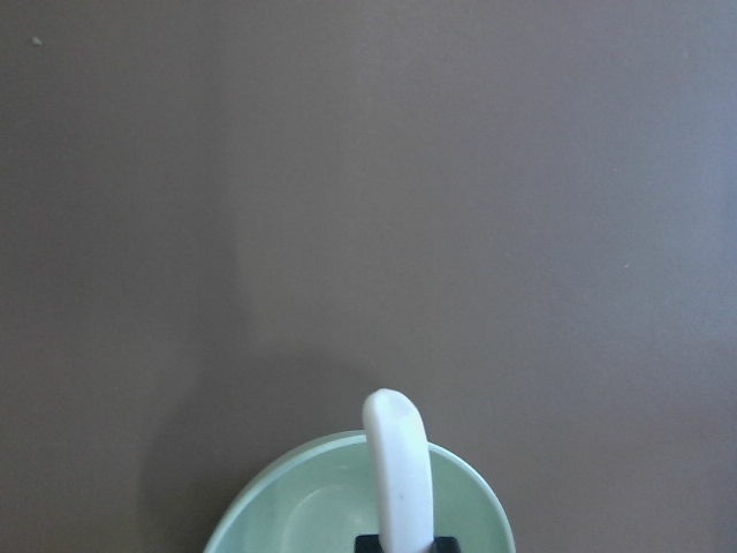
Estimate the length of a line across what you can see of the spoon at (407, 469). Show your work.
Physical span ≈ 1.5 cm
Opposite edges: (376, 474), (431, 467)
Span in the image = √((431 - 376)² + (474 - 467)²) = 55 px
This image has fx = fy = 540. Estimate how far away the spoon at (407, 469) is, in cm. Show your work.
Distance = focal length × physical span / span in the image = 540 × 1.5 / 55 = 14.7 cm
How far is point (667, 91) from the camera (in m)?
0.310
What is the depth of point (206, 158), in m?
0.244
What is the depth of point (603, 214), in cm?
29.9
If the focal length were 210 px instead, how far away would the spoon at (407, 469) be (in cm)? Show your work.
Distance = focal length × physical span / span in the image = 210 × 1.5 / 55 = 5.7 cm
